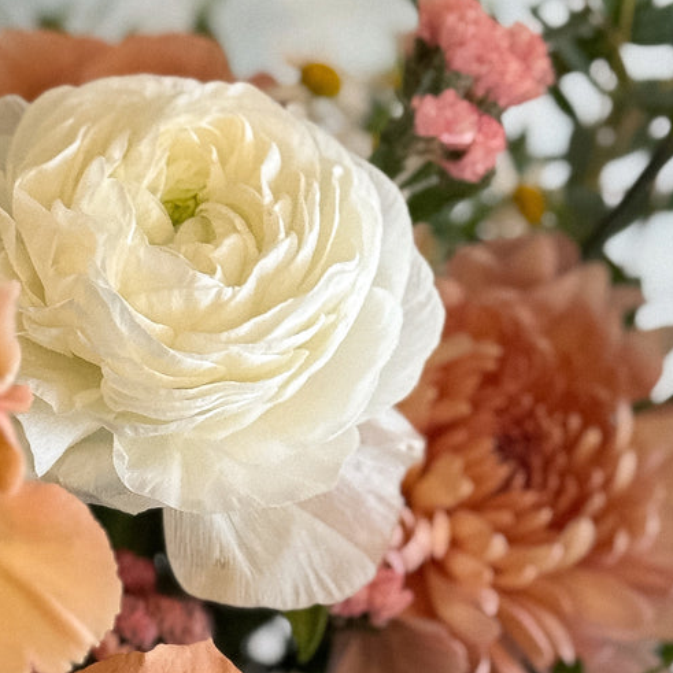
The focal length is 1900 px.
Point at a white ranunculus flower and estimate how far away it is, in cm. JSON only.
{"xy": [200, 318], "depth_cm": 27.4}
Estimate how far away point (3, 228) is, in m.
0.28
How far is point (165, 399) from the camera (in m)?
0.27
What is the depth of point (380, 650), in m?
0.36
